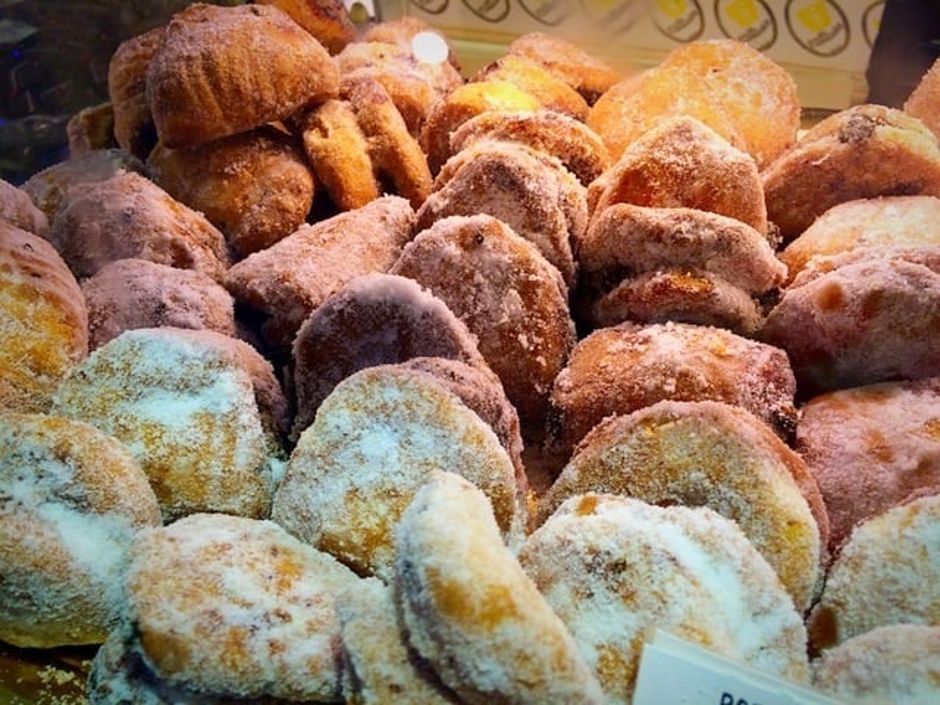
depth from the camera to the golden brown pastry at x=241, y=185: 64.1 centimetres
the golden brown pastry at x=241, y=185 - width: 7.8 centimetres
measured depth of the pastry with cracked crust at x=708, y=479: 45.7 centimetres
